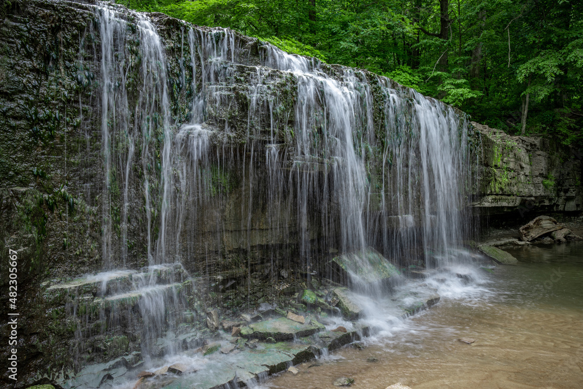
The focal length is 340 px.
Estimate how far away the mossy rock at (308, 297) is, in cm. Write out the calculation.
Edge pixels: (299, 298), (317, 298)
Physical size ≈ 31.5 cm
Size in the image = 317 − 299 = 18 px
Distance = focal length × physical size ÷ size in the image = 340 × 31.5 ÷ 18 = 595.0 cm
